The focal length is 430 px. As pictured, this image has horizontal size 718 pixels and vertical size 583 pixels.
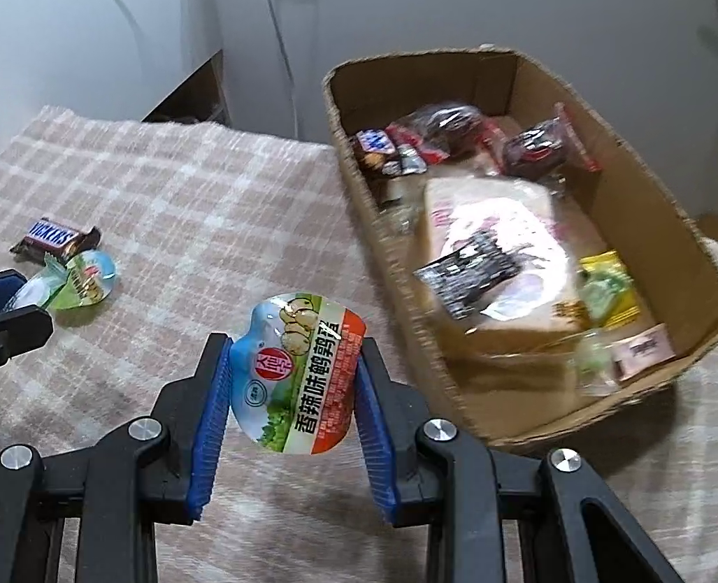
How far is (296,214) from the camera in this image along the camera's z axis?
0.267 meters

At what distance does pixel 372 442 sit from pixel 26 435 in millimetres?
205

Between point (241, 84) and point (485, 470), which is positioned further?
point (241, 84)

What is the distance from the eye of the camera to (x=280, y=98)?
2.366 ft

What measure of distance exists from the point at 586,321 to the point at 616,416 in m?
0.066

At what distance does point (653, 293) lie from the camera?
0.215 m

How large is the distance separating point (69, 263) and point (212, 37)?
0.594 m

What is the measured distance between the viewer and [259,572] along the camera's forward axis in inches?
6.05

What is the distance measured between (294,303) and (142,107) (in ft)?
1.899

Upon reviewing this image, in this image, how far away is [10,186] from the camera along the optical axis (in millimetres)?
285

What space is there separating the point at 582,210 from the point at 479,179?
94mm

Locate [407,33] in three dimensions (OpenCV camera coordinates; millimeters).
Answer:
(86, -375, 554)

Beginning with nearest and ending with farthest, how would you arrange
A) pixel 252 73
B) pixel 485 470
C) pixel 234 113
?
pixel 485 470 < pixel 252 73 < pixel 234 113

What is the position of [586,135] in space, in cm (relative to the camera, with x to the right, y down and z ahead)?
(15.7, -9.6, 24.6)

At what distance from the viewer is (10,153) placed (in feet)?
1.009

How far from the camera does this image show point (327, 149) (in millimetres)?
305

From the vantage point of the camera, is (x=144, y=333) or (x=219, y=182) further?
(x=219, y=182)

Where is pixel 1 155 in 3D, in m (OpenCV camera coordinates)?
(-0.356, -0.129, 0.305)

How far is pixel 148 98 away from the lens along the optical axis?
1.751ft

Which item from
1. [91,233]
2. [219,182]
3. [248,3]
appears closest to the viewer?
[91,233]

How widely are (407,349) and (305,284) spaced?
0.229 feet

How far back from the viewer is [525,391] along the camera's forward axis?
0.197m
